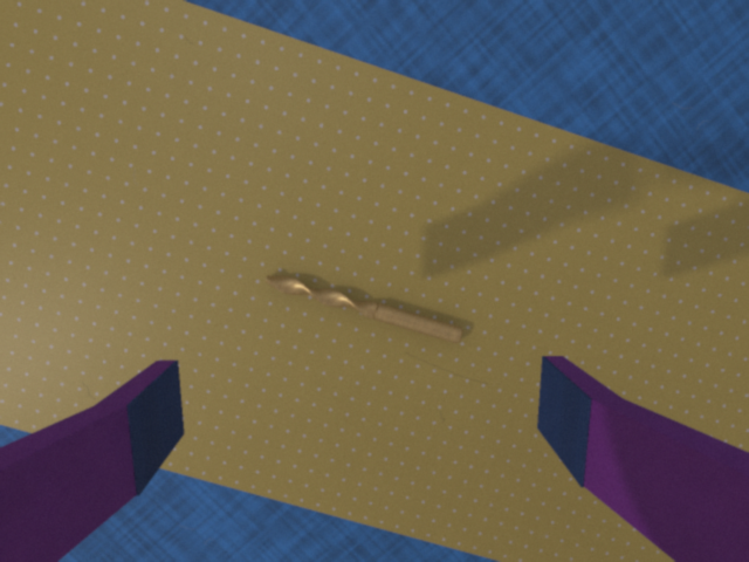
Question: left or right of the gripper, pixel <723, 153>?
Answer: right

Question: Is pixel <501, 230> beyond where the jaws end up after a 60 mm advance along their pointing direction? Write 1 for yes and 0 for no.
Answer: 1

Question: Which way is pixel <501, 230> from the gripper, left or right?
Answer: right

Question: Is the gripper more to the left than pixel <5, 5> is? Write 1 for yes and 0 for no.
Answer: 0

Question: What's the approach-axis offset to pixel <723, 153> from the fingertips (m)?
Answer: 0.096 m

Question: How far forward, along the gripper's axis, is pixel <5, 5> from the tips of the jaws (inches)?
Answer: 4.0 in

